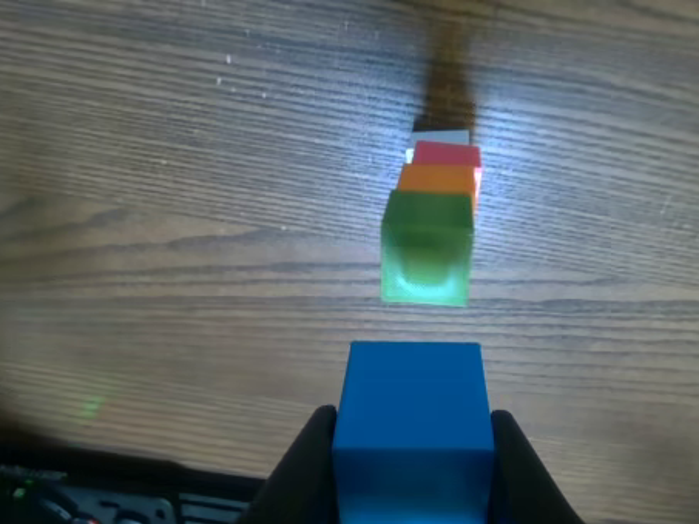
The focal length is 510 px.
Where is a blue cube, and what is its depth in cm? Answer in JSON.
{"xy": [411, 449], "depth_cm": 7.7}
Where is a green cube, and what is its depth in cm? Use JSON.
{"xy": [425, 233], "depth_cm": 14.2}
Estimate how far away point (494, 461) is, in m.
0.077
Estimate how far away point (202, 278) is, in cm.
27.9
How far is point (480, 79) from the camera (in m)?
0.216
